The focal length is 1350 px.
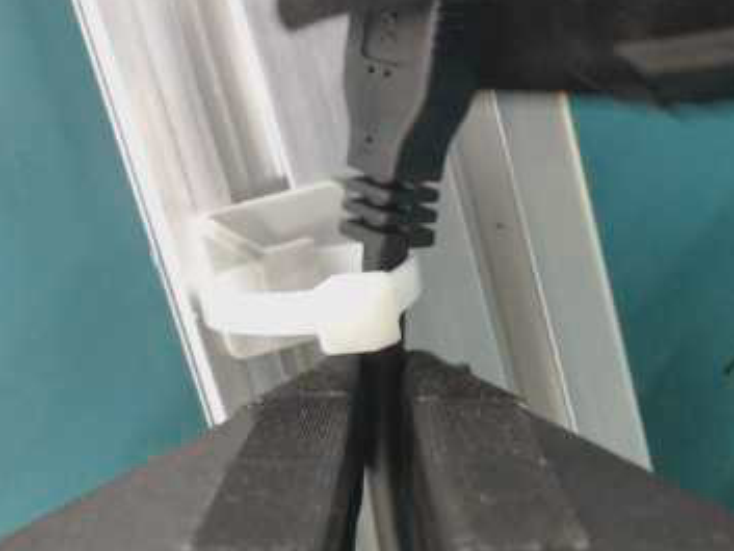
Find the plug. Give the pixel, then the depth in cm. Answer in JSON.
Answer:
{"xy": [396, 92], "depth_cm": 13.4}

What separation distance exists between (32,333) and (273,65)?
0.179 ft

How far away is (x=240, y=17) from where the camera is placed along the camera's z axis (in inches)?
7.23

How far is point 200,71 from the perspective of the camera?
184 mm

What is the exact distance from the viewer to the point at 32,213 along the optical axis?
0.198 m

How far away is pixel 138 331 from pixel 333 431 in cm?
8.4

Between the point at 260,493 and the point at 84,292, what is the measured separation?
0.335 feet

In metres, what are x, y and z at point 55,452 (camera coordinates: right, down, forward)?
(-0.047, 0.027, 0.204)

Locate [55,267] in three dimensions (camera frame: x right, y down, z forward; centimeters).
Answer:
(-4.6, -0.1, 20.0)

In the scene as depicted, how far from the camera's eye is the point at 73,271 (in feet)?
0.658

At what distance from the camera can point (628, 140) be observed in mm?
216

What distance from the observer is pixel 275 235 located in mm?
179

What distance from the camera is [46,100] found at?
0.643ft

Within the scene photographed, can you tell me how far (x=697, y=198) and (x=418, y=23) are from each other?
104 mm

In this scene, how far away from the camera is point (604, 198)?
21.7cm

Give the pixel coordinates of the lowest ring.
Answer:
[310,304]

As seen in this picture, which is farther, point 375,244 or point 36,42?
point 36,42

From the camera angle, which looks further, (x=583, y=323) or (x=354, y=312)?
(x=583, y=323)

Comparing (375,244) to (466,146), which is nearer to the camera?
(375,244)
